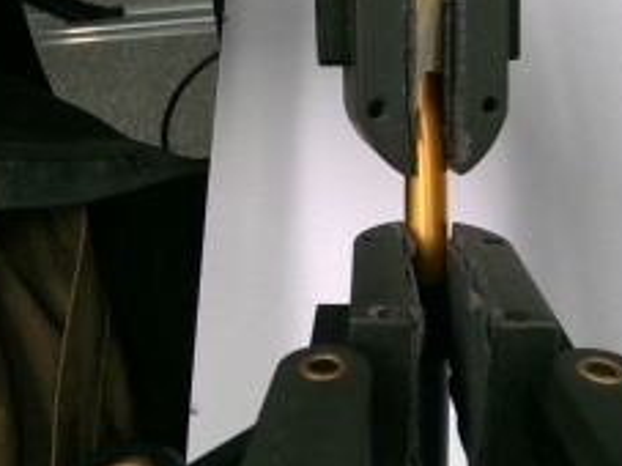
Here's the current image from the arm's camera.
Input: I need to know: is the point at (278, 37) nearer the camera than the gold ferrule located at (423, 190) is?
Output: no
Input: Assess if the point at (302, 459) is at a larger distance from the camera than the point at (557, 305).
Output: no
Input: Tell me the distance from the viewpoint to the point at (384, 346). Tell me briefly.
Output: Approximately 7.2cm.
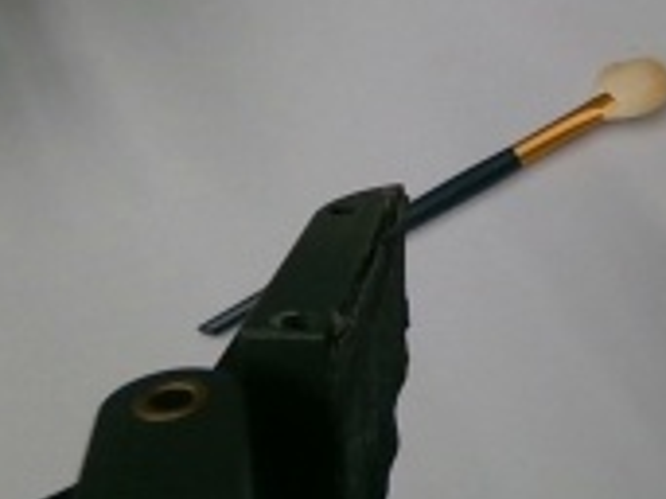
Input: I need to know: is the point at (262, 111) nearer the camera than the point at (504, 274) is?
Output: no
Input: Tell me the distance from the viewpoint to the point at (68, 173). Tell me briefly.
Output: Approximately 31.6cm.
